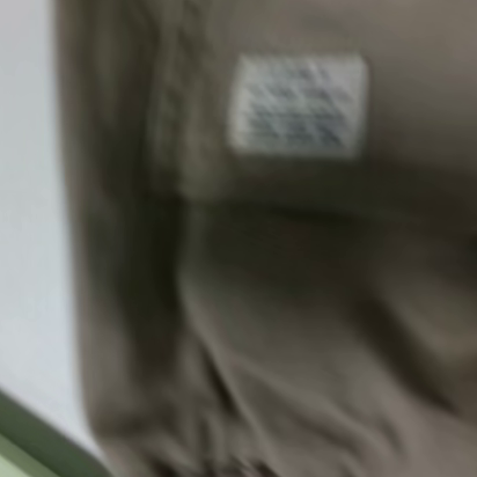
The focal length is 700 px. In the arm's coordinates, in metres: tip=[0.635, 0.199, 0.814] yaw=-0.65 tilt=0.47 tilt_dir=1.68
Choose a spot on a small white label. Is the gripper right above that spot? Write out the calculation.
Small white label: at (296, 105)
Spot straight below the gripper: (295, 324)
Gap right in the picture ≈ -0.002 m
Gap up in the picture ≈ 0.052 m
Picture right, in the arm's axes = (cos(yaw), sin(yaw)) = (cos(-0.65), sin(-0.65)) = (0.796, -0.605)
Picture up, in the arm's axes = (-sin(yaw), cos(yaw)) = (0.605, 0.796)
Move = gap right · picture right + gap up · picture up = -0.002 · (0.796, -0.605) + 0.052 · (0.605, 0.796) = (0.030, 0.043) m
Target = tip + move = (0.635, 0.199) + (0.030, 0.043) = (0.665, 0.242) m
Distance to move = √(0.030² + 0.043²) = 0.052 m
Lined up (within 0.02 m)? 0.052 ≥ 0.02, so no
